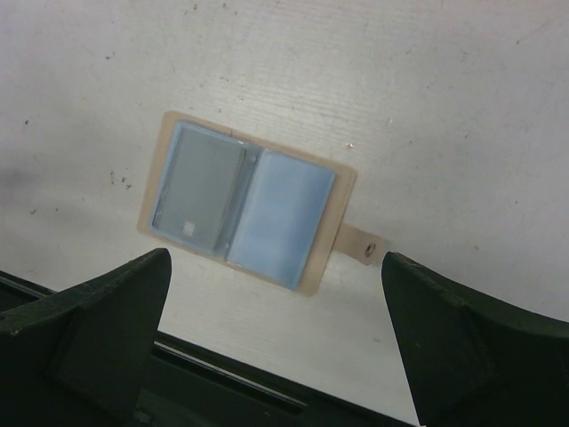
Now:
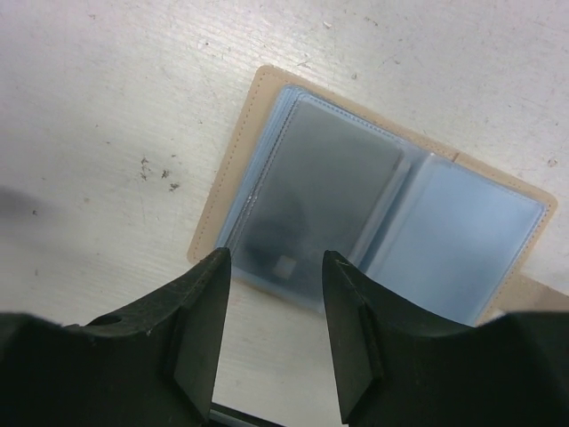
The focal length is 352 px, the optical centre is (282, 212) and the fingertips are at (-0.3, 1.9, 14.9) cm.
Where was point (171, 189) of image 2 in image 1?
[127, 188]
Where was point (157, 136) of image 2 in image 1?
[118, 158]
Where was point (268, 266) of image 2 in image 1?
[179, 229]
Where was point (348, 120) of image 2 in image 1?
[212, 135]
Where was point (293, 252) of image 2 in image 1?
[192, 219]
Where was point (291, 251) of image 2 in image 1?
[190, 219]
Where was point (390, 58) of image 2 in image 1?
[237, 97]
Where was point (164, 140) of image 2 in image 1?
[121, 160]
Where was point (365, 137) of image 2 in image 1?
[223, 144]
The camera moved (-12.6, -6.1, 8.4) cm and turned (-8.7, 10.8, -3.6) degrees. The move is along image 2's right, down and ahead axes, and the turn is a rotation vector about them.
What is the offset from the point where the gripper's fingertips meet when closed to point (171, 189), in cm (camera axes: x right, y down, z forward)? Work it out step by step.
In image 1: (127, 188)
Lens distortion: small
With the camera's turn undone = (127, 188) rotated by (8.7, -10.8, 3.6) degrees = (38, 114)
Parallax in x = 38 - 171 = -133 px
Pixels from centre = 38 - 282 = -244 px
Depth = (focal length * move right - pixels from centre * move ahead) / parallax = (352 * (-12.6) - (-244) * 8.4) / (-133) = (-4435.2 - (-2049.6)) / (-133) = -2385.6 / (-133) = 17.9 cm
Right of the camera = (x - centre x) * depth / focal length = (171 - 282) * 17.9 / 352 = -5.6 cm
Down from the camera = (y - centre y) * depth / focal length = (189 - 212) * 17.9 / 352 = -1.2 cm
From the fingertips = (right, down, depth) - fingertips = (-5.6, -1.2, 17.9) - (-0.3, 1.9, 14.9) = (-5.3, -3.1, 3.0) cm
Between the fingers? no
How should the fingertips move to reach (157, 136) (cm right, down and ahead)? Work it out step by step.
In image 1: (118, 158)
Lens distortion: small
With the camera's turn undone = (118, 158) rotated by (8.7, -10.8, 3.6) degrees = (25, 77)
Parallax in x = 25 - 157 = -132 px
Pixels from centre = 25 - 282 = -257 px
Depth = (focal length * move right - pixels from centre * move ahead) / parallax = (352 * (-12.6) - (-257) * 8.4) / (-132) = (-4435.2 - (-2158.8)) / (-132) = -2276.4 / (-132) = 17.2 cm
Right of the camera = (x - centre x) * depth / focal length = (157 - 282) * 17.2 / 352 = -6.1 cm
Down from the camera = (y - centre y) * depth / focal length = (136 - 212) * 17.2 / 352 = -3.7 cm
From the fingertips = (right, down, depth) - fingertips = (-6.1, -3.7, 17.2) - (-0.3, 1.9, 14.9) = (-5.8, -5.6, 2.3) cm
Between the fingers? no
